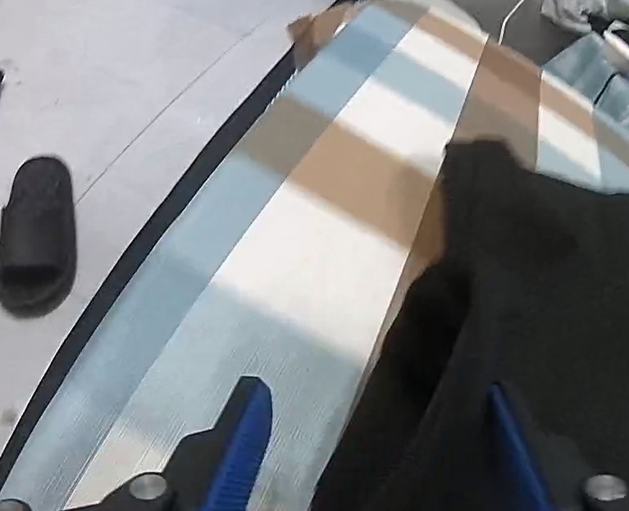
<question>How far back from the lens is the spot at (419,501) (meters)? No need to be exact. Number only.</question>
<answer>0.14</answer>
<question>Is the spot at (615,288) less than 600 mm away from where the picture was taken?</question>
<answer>yep</answer>
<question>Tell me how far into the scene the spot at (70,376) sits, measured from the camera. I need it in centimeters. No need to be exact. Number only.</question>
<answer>16</answer>
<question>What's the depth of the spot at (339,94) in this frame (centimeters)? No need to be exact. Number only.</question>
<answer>32</answer>
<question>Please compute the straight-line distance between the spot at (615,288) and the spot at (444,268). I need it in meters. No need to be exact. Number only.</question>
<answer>0.13</answer>
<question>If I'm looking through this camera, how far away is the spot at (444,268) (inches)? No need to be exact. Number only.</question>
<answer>9</answer>
